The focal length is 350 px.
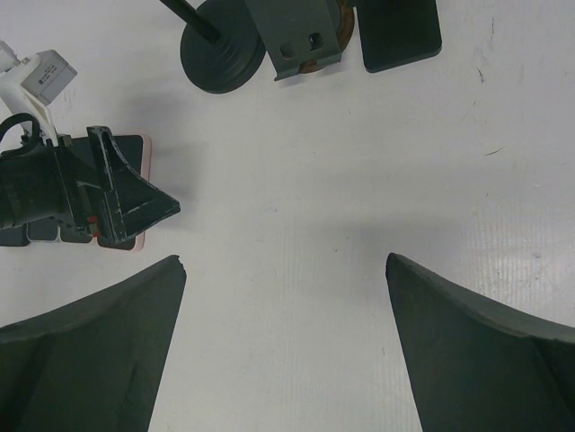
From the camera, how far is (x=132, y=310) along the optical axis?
0.328 feet

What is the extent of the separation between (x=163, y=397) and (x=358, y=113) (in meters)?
0.39

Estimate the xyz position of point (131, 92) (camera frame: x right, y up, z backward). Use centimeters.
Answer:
(-20.8, 17.0, -46.2)

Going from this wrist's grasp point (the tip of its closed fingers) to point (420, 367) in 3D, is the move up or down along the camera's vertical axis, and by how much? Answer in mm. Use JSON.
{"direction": "down", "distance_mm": 29}

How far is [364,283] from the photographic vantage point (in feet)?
1.08

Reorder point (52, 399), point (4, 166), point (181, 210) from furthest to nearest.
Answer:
point (181, 210) > point (4, 166) > point (52, 399)

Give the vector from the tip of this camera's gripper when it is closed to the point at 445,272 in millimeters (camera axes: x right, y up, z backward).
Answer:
(138, -27, -154)

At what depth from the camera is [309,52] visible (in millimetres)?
332

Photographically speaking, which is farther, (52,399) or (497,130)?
(497,130)

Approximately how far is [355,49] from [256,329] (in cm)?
30.4

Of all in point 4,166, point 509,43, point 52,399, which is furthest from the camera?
point 509,43

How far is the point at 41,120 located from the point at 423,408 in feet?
1.07

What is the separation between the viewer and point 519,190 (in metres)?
0.28

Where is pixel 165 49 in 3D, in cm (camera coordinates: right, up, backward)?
(-15.6, 21.7, -44.2)

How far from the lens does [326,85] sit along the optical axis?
355 mm

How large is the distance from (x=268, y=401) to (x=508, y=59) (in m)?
0.39

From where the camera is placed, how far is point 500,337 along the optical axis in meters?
0.07

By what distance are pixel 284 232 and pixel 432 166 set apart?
6.14 inches

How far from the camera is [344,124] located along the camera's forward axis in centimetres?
34.6

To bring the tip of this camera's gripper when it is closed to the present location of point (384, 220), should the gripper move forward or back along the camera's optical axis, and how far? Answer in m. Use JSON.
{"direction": "forward", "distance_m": 0.177}

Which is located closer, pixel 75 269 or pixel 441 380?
pixel 441 380

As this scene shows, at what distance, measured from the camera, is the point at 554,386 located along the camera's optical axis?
0.06 metres

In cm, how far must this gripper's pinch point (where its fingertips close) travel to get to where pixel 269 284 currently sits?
22.6

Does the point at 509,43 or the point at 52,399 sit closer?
the point at 52,399

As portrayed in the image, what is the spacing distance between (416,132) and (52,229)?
49.7 centimetres

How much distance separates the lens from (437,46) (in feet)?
1.01

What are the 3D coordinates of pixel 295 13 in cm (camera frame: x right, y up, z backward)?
(0.6, 18.2, -30.7)
